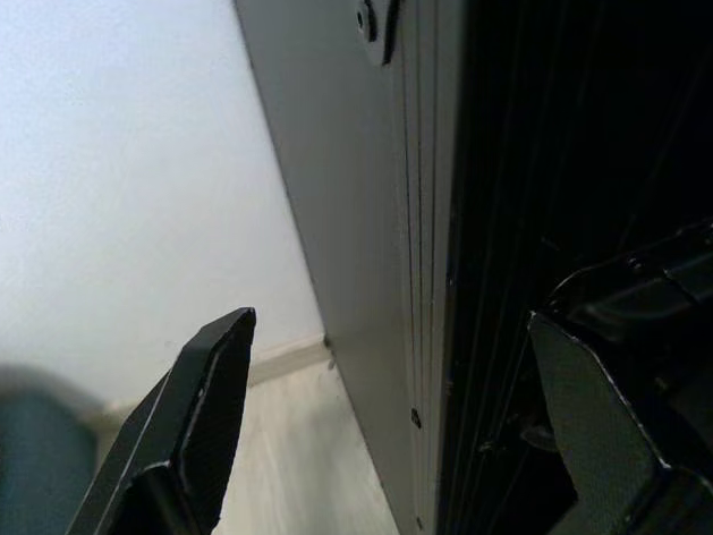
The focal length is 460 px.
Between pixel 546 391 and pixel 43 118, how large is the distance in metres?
0.57

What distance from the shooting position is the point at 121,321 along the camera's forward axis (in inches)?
28.58

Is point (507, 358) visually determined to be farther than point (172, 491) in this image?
Yes

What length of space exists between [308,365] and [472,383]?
2.654 ft

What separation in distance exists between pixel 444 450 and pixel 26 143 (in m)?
0.54

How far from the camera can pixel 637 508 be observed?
69 mm

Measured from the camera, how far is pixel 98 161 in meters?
0.53

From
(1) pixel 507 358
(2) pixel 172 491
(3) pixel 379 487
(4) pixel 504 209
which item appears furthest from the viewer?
(3) pixel 379 487

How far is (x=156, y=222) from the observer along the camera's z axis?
0.61m

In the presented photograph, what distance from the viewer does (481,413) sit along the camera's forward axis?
155 mm

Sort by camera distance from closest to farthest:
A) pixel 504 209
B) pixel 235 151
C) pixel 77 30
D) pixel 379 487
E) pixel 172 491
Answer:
pixel 172 491 < pixel 504 209 < pixel 77 30 < pixel 235 151 < pixel 379 487

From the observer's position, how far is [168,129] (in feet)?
1.74

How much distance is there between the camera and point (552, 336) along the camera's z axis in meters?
0.10

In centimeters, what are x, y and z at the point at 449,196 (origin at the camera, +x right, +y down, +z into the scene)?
(1.9, -1.4, 9.4)

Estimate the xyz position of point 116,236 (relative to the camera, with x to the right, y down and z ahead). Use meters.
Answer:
(-0.317, -0.041, 0.612)

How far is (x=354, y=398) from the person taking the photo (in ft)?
2.38

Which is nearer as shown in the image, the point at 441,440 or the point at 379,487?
the point at 441,440

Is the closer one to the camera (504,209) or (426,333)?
(504,209)

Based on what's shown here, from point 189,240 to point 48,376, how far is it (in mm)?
382

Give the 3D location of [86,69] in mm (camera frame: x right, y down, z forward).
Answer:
(-272, -200, 466)

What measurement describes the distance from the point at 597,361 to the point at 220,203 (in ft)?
1.94

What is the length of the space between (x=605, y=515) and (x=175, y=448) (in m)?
0.07

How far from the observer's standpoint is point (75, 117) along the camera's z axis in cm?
49.4
